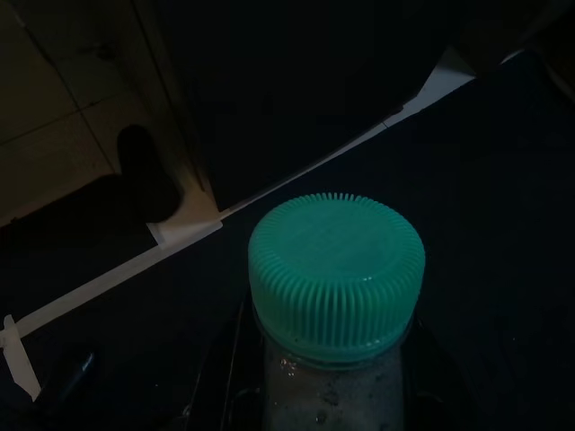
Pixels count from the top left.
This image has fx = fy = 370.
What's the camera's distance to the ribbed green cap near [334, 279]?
6.1 cm
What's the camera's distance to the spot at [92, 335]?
51.4 cm
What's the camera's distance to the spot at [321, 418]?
6.9 cm
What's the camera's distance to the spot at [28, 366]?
49.1 cm
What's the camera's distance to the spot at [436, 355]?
7.5 cm
